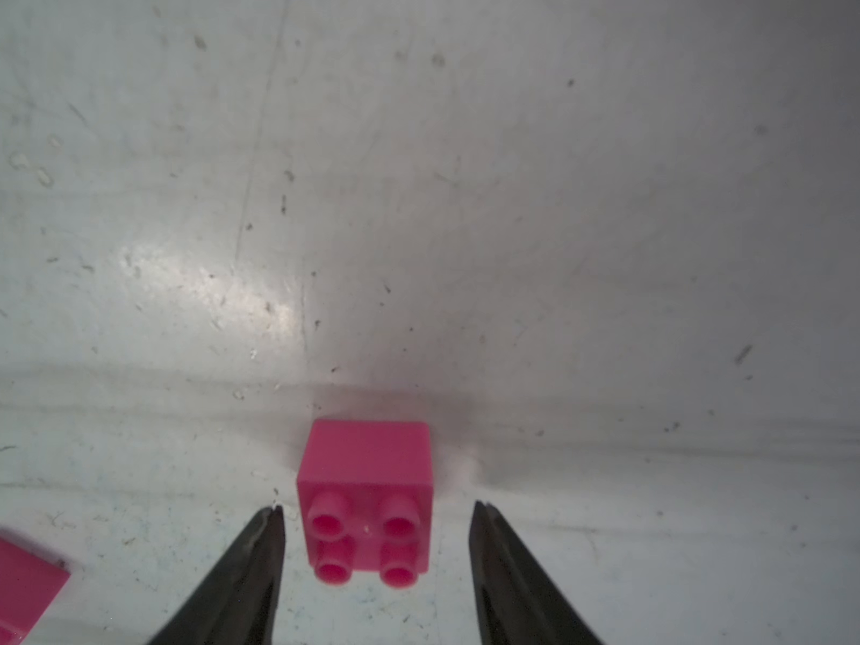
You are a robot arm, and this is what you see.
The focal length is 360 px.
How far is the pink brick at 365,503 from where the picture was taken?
Roughly 3.2in from the viewpoint.
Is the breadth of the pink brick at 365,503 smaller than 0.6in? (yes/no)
no
